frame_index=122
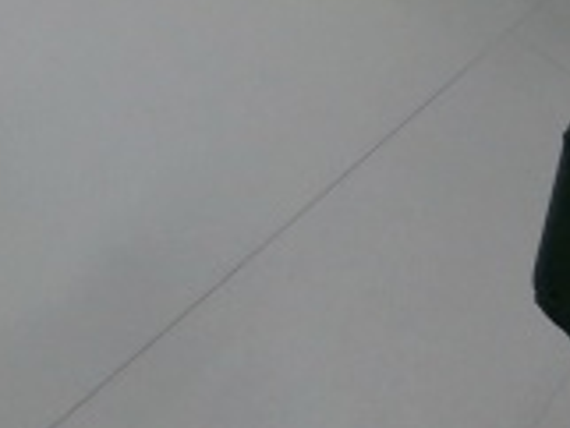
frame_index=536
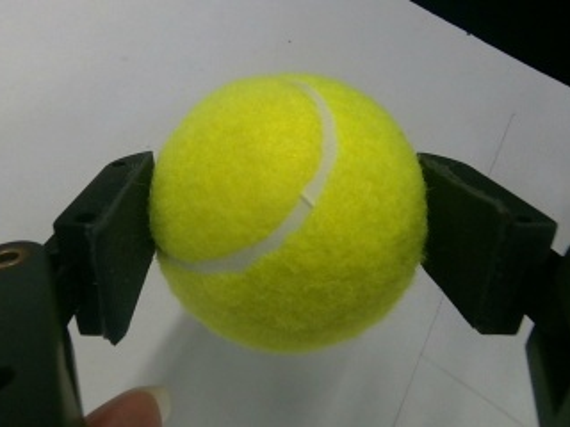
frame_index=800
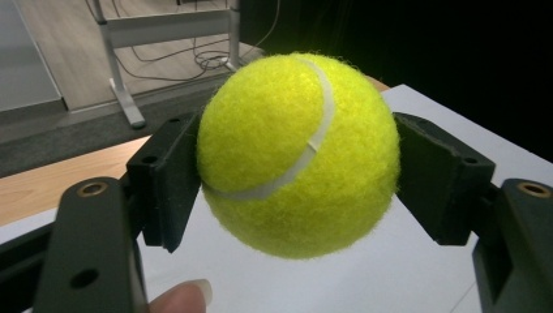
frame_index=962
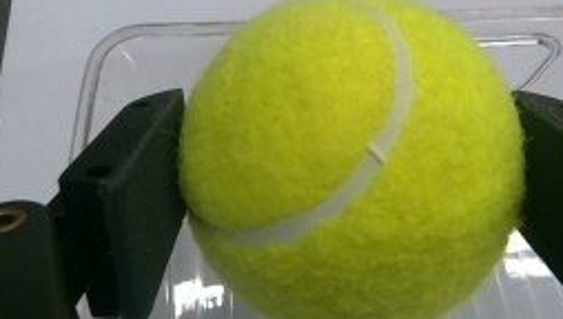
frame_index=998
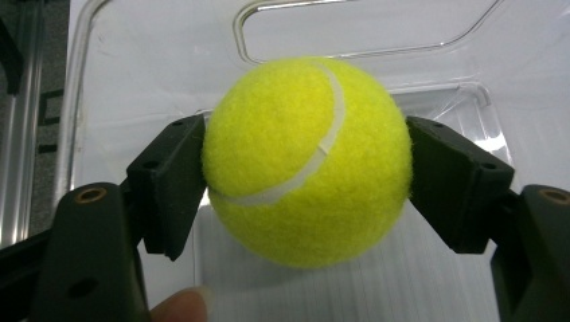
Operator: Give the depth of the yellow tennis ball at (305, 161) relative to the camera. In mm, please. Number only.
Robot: 78
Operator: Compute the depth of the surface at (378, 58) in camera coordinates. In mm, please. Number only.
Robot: 149
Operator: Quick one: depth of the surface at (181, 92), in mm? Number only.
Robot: 156
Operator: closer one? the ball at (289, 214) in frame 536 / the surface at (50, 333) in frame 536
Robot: surface at (50, 333) in frame 536
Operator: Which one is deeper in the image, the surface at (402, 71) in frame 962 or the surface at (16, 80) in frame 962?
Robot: surface at (16, 80) in frame 962
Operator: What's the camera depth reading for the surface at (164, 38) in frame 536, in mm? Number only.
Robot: 228
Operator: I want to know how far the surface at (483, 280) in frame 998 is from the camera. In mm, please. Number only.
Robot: 121
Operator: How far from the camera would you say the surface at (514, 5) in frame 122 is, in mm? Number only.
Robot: 348
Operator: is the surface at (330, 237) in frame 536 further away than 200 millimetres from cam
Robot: no
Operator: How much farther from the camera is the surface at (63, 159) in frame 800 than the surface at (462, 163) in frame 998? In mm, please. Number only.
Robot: 1146
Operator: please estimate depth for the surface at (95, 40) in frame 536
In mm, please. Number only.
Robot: 215
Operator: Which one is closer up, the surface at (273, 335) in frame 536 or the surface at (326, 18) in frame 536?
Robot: surface at (273, 335) in frame 536
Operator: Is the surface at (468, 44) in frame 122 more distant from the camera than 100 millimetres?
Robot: yes
